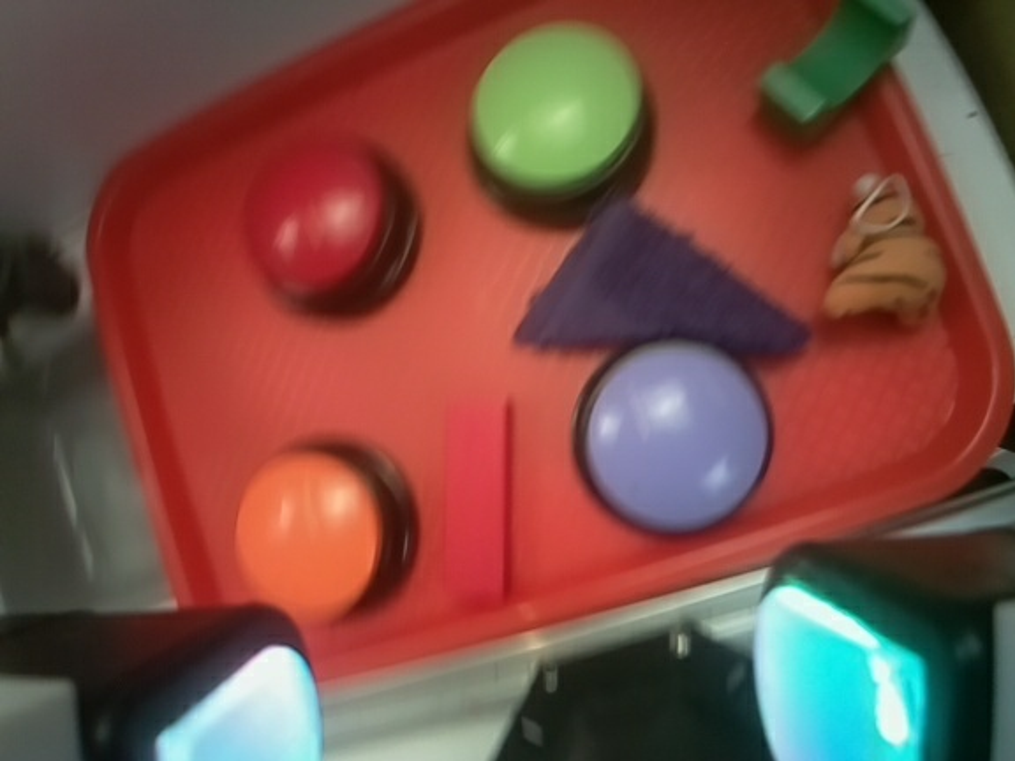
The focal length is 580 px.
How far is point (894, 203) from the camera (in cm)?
22.4
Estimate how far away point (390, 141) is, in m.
0.288
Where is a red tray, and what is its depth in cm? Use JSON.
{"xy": [212, 407], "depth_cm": 30.2}
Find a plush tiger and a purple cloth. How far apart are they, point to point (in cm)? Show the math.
Plush tiger: at (883, 273), depth ≈ 21.3 cm
Purple cloth: at (661, 295), depth ≈ 25.0 cm
Offset across the image ≈ 7.7 cm
Depth offset = 25.0 - 21.3 = 3.7 cm
Total distance = √(offset across the image² + depth offset²) = √(7.7² + 3.7²) = 8.5 cm
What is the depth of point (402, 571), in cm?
27.9
